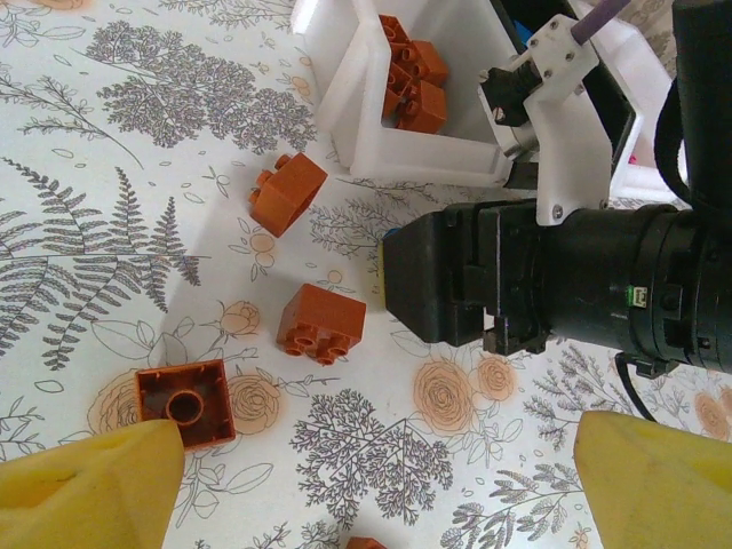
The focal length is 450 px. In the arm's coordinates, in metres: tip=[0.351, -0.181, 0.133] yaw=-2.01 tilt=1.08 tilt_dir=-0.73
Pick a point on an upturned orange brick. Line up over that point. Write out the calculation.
Upturned orange brick: pixel (185, 403)
Where the gripper would land: (247, 492)
Error right in the picture ≈ -0.032 m
Error up in the picture ≈ 0.028 m
Picture right, in the arm's axes = (cos(yaw), sin(yaw)) = (cos(-2.01), sin(-2.01)) = (-0.425, -0.905)
Picture up, in the arm's axes = (-sin(yaw), cos(yaw)) = (0.905, -0.425)
Move = error right × picture right + error up × picture up = -0.032 × (-0.425, -0.905) + 0.028 × (0.905, -0.425) = (0.039, 0.017) m
Goal = tip + move = (0.351, -0.181) + (0.039, 0.017) = (0.390, -0.164) m
Distance to move = √(0.039² + 0.017²) = 0.043 m
Already lined up (within 0.02 m)? 0.043 ≥ 0.02, so no
